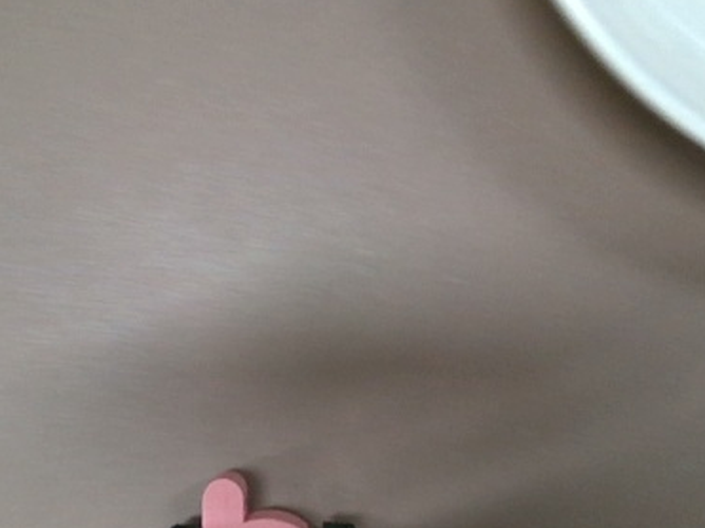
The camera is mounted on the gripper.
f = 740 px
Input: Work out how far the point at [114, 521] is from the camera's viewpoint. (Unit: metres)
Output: It's roughly 0.159m from the lens.
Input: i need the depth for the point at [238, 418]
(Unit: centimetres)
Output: 16.2cm from the camera.
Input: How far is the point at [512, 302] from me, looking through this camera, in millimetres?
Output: Approximately 168mm.
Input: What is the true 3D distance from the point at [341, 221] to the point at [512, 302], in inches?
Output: Looks like 1.7in.
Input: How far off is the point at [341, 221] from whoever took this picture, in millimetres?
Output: Looks like 167mm.
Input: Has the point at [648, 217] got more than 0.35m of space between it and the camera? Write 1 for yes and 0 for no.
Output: 0
